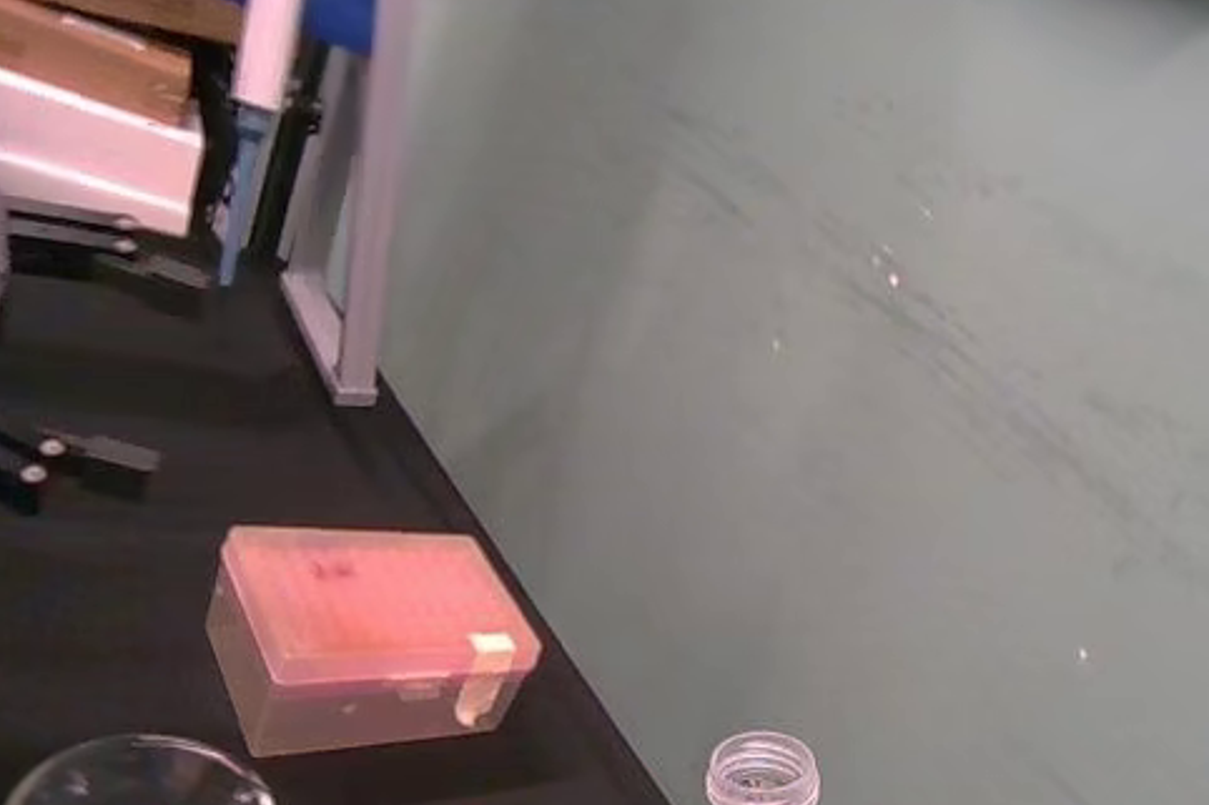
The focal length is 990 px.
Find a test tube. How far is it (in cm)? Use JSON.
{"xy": [763, 781], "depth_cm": 14.9}
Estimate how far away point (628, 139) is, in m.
1.031
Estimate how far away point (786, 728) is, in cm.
87.4
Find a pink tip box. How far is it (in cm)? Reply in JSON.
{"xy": [352, 635], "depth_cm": 38.6}
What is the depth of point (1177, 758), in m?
0.640
